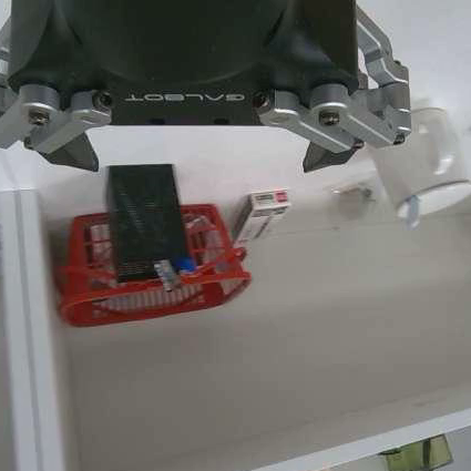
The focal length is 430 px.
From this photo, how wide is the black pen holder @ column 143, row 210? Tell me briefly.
Probably around 7 centimeters.
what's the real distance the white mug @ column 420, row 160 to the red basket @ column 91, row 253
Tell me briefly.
Close to 38 centimeters.
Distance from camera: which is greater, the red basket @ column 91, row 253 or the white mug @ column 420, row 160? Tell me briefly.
The red basket, by depth.
